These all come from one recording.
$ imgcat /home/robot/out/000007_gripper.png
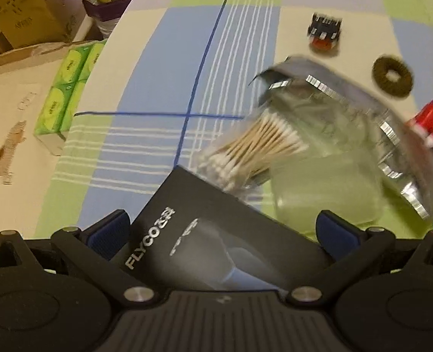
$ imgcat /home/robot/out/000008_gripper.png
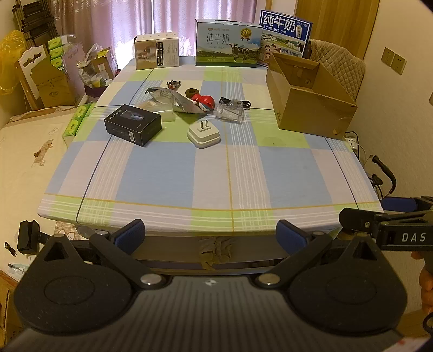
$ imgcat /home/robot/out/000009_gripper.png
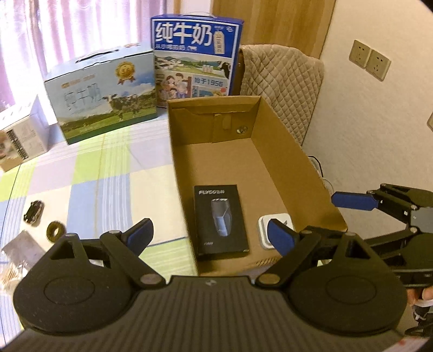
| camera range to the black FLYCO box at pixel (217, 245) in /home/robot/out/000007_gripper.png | 15.4 cm |
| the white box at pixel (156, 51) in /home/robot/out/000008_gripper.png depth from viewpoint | 68.7 cm |
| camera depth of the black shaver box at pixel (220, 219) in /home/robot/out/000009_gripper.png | 31.9 cm |
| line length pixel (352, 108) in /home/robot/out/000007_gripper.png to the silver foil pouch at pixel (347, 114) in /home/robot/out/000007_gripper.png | 1.2 cm |
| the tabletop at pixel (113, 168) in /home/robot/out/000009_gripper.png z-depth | 42.2 cm |
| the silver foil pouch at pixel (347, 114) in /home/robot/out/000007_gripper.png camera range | 17.9 cm |
